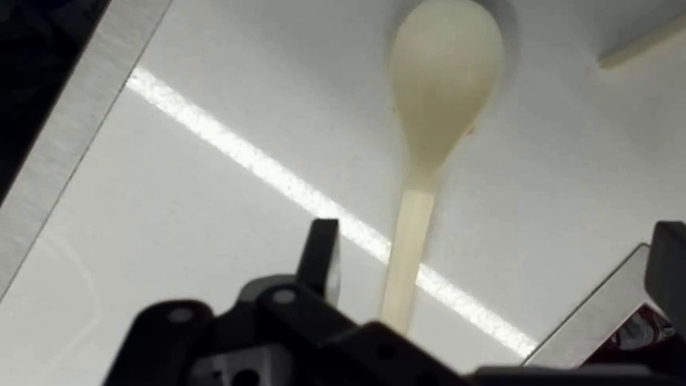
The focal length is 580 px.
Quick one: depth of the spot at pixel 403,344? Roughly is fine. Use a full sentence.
Looking through the camera, the spot at pixel 403,344 is about 4 inches away.

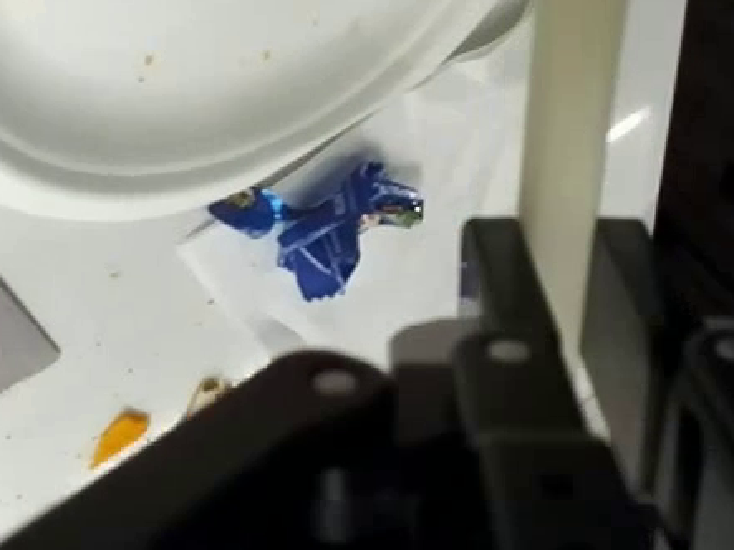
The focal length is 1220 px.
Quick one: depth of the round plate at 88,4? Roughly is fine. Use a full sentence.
Looking through the camera, the round plate at 88,4 is about 9 inches away.

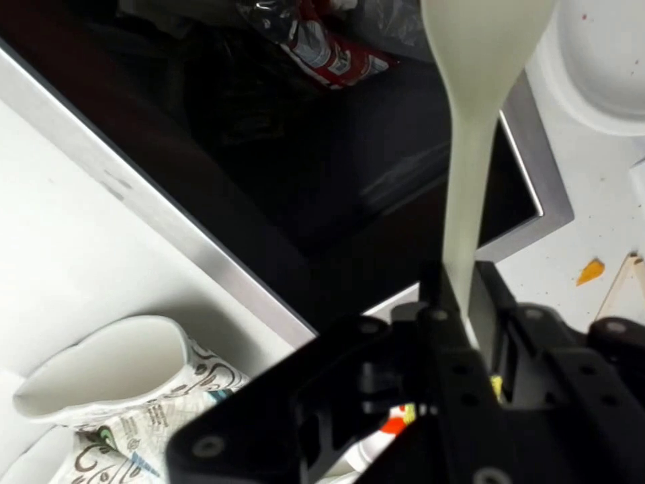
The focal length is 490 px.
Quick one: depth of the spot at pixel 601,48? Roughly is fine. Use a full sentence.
Looking through the camera, the spot at pixel 601,48 is about 8 inches away.

